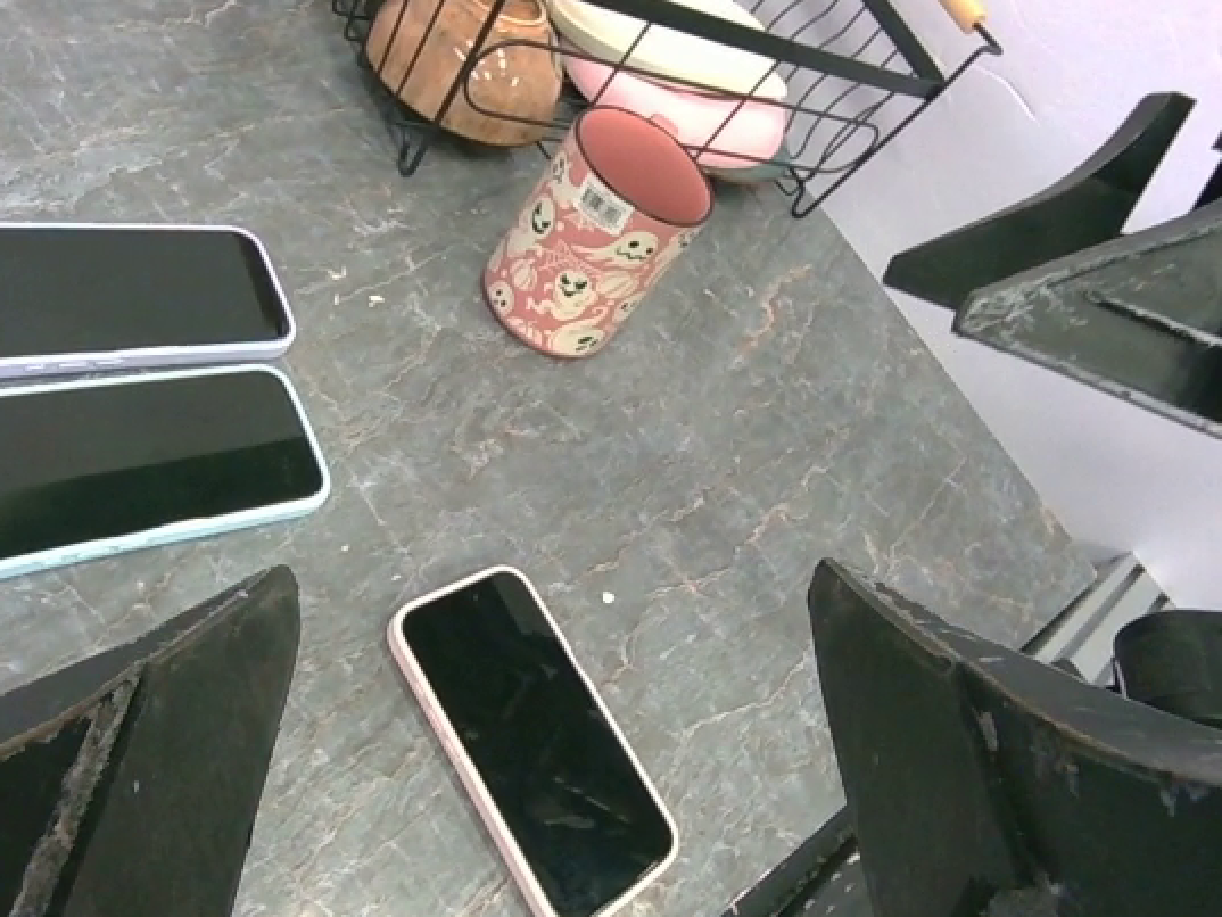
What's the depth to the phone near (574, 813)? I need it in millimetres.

I'd estimate 372 mm.

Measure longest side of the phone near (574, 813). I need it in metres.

It measures roughly 0.151 m.

